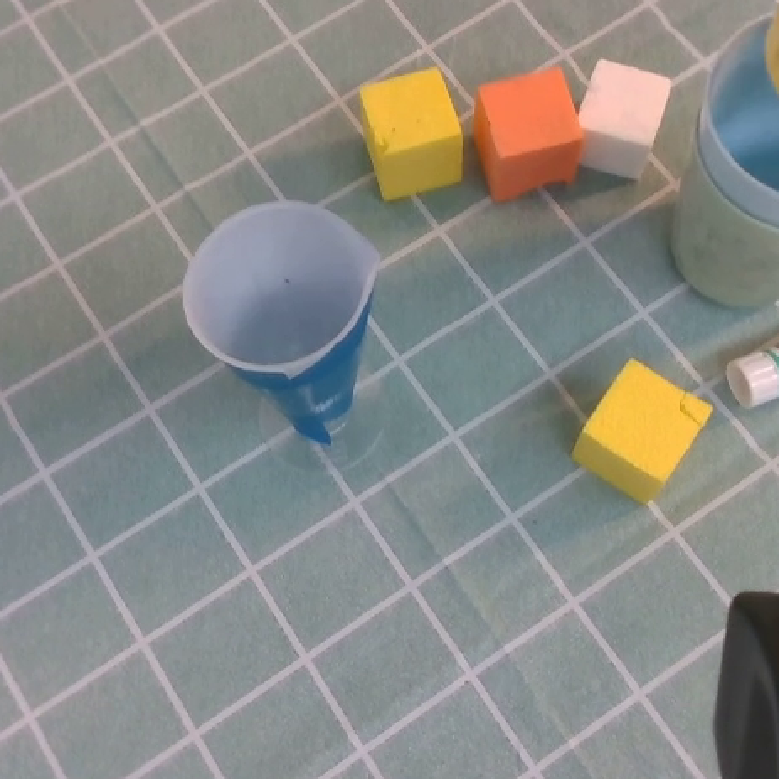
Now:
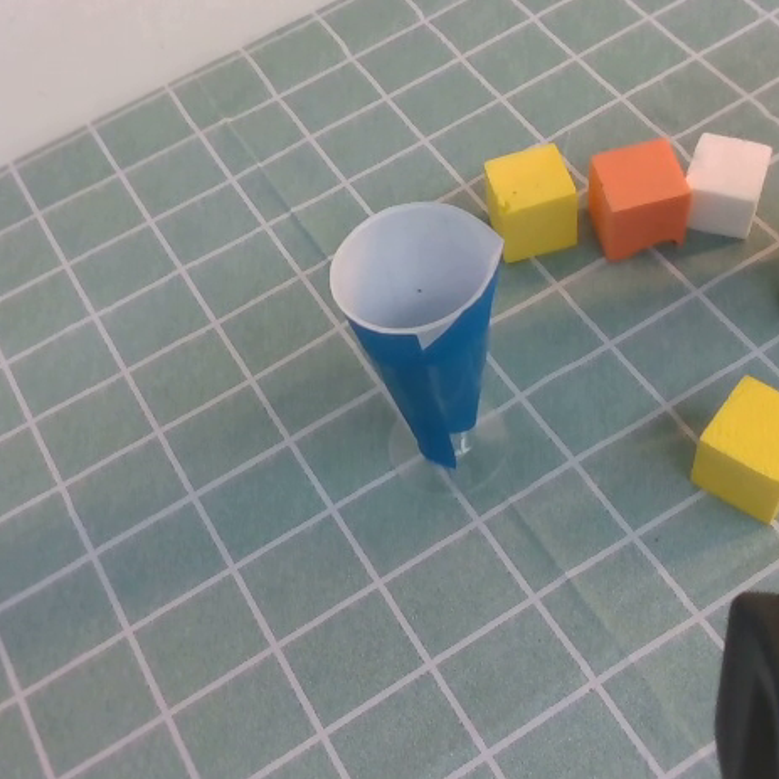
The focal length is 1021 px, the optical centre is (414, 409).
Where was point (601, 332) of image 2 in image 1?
[485, 286]
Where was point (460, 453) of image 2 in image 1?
[335, 431]
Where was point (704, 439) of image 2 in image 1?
[587, 431]
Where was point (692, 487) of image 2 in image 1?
[572, 464]
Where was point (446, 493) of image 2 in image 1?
[321, 471]
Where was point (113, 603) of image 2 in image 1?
out of view
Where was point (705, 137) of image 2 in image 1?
[602, 64]
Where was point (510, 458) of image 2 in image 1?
[388, 431]
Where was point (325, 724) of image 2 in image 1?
[197, 723]
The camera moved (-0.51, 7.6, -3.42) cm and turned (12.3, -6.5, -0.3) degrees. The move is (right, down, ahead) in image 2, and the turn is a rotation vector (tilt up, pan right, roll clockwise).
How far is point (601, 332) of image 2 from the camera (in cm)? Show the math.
Same point in image 1: (485, 286)
Lens distortion: small
Corrected for the turn = (485, 286) rotated by (-12.3, 6.5, 0.3) degrees = (603, 507)
Disparity in y = 507 − 332 = 175 px
Pixels from centre = 507 − 409 = 98 px
Depth = (focal length × move down − pixels from centre × move ahead) ÷ disparity = (1021 × 7.6 − 98 × (-3.42)) ÷ 175 = (7759.6 − (-335.16)) ÷ 175 = 8094.76 ÷ 175 = 46.3 cm
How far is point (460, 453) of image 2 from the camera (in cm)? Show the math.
Same point in image 1: (335, 431)
Lens distortion: small
Corrected for the turn = (335, 431) rotated by (-12.3, 6.5, 0.3) degrees = (450, 655)
Disparity in y = 655 − 453 = 202 px
Pixels from centre = 655 − 409 = 246 px
Depth = (focal length × move down − pixels from centre × move ahead) ÷ disparity = (1021 × 7.6 − 246 × (-3.42)) ÷ 202 = (7759.6 − (-841.32)) ÷ 202 = 8600.92 ÷ 202 = 42.6 cm
